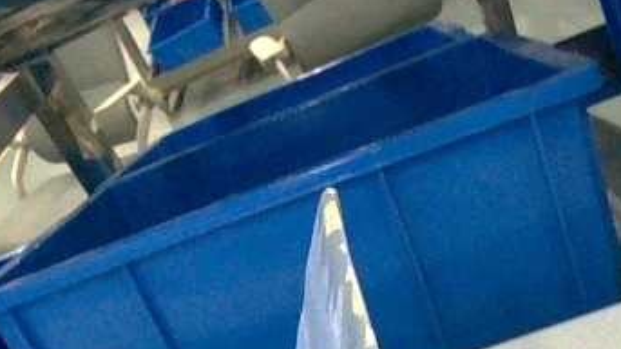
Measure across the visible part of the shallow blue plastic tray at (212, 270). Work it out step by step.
True size ~ 44.0 cm
Edges: (8, 341), (591, 140)
Size in pixels = sqrt((591 - 8)**2 + (341 - 140)**2) = 617 px
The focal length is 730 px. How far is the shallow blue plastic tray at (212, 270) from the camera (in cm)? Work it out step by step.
Depth = focal length * true size / size in pixels = 730 * 44.0 / 617 = 52.1 cm
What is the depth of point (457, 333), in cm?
52.7
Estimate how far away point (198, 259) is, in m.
0.51
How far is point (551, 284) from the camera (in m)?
0.51
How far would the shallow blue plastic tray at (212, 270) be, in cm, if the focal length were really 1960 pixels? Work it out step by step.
Depth = focal length * true size / size in pixels = 1960 * 44.0 / 617 = 139.8 cm
